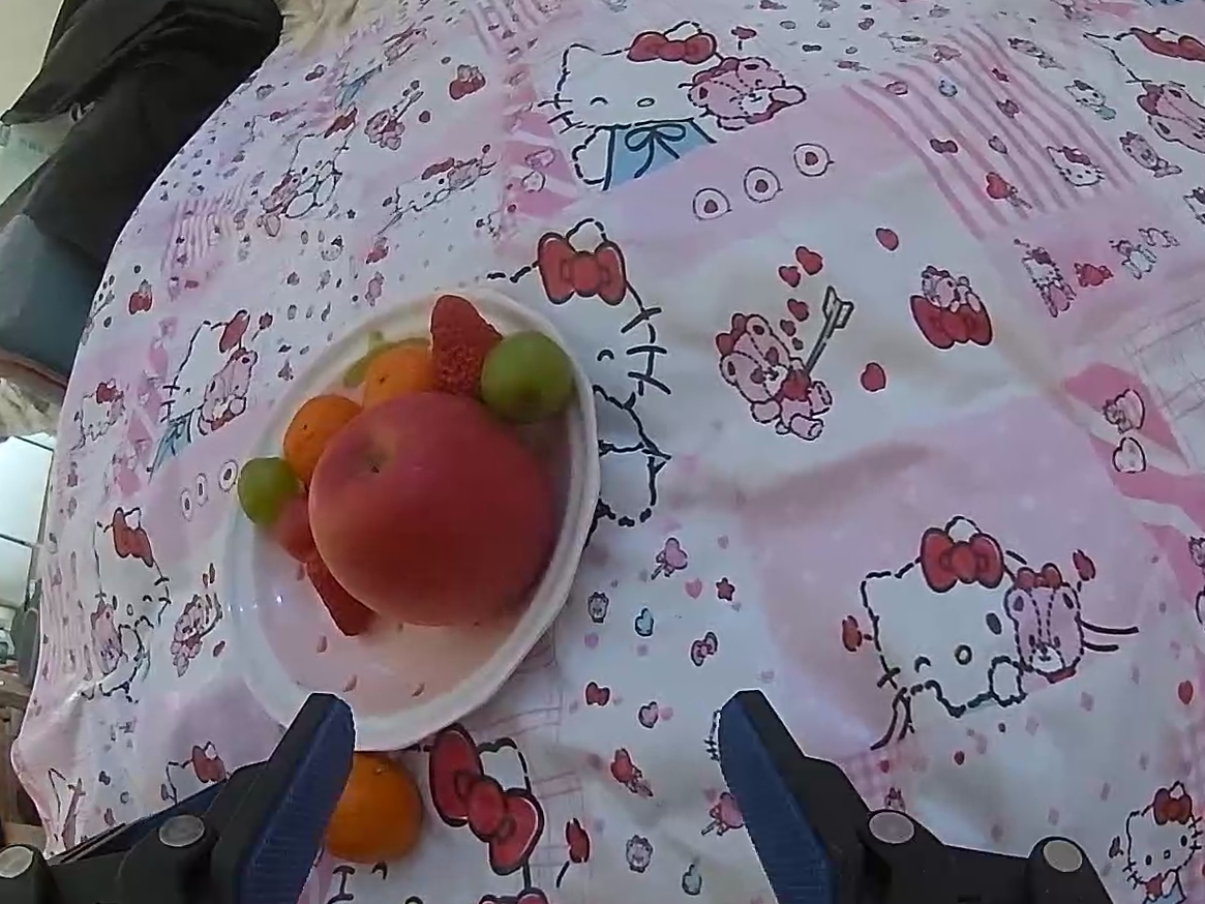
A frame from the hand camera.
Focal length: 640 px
**Question:** A crop window starts centred on the image; to bring it closer to the white plate at pixel (408, 683), should it slide left or right?
**Answer:** left

**Question:** Pushing the white plate at pixel (408, 683) rightward: does that bring it nearer the image centre?
**Answer:** yes

**Question:** If the photo were read like a map with north at the top, which of the apple at pixel (431, 510) or the orange at pixel (380, 809) would be further south?
**Answer:** the orange

